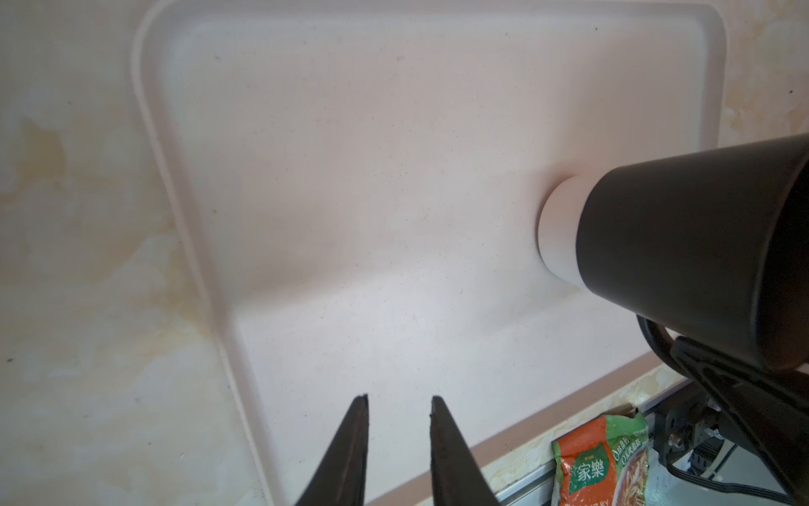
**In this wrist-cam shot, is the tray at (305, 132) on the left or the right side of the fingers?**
Left.

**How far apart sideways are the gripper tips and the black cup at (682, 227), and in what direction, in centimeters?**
Right by 11 centimeters.

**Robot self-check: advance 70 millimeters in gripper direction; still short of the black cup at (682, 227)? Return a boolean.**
False

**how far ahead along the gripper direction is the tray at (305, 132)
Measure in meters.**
0.08 meters.

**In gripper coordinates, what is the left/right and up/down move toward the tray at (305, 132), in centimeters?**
Left by 4 centimeters; up by 7 centimeters.

